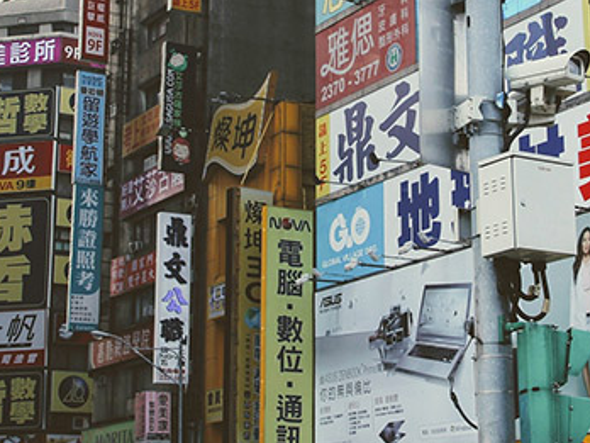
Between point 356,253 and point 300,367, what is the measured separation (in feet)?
12.7

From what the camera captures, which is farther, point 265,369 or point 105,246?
point 105,246

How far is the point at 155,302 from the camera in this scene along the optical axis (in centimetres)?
4455

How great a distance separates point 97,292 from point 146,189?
14.4ft

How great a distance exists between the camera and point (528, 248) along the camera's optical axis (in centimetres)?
760

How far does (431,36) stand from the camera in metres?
8.53

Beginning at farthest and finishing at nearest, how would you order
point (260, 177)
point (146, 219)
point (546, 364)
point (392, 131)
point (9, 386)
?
point (9, 386) → point (146, 219) → point (260, 177) → point (392, 131) → point (546, 364)

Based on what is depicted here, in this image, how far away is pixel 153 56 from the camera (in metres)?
50.8

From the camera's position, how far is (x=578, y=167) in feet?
85.4

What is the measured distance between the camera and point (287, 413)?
35.7m

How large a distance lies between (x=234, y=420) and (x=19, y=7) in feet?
106

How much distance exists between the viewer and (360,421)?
1313 inches

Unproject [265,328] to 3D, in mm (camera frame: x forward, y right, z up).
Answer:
(36089, -782, -2834)

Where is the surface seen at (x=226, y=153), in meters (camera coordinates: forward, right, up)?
(42.84, -2.20, 2.18)

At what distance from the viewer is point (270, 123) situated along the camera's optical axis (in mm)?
40818

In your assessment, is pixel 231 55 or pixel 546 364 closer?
pixel 546 364

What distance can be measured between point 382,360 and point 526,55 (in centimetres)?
889

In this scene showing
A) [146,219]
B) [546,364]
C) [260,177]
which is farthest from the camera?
[146,219]

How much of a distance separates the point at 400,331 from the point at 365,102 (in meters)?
6.08

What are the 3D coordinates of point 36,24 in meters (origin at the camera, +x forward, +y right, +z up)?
(64.62, -12.50, 9.52)

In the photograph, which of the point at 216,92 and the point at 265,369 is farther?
the point at 216,92

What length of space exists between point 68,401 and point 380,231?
88.9 ft

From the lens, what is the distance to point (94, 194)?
50.0 metres
